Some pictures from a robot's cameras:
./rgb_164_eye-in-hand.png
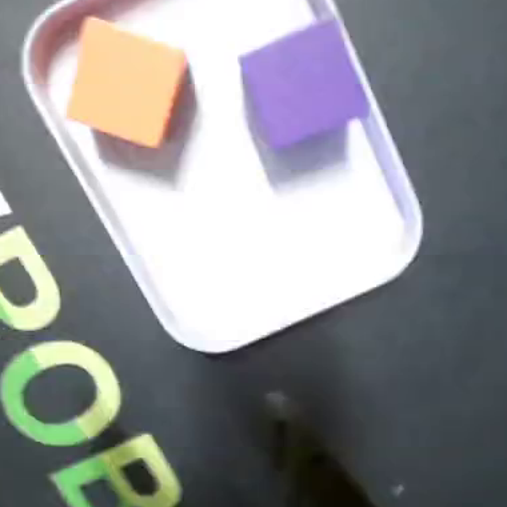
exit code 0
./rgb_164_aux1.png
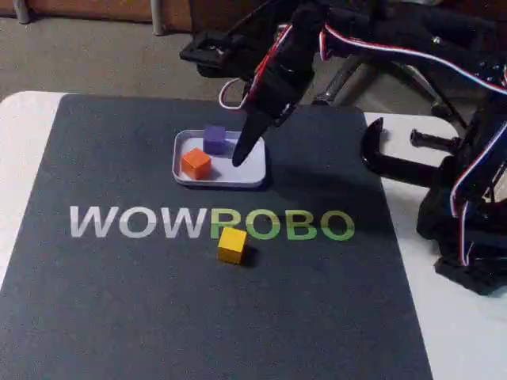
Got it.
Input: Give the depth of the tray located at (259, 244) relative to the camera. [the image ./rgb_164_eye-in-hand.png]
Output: Somewhere near 0.140 m.
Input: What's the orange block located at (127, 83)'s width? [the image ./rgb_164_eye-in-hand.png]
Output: Somewhere near 0.024 m.
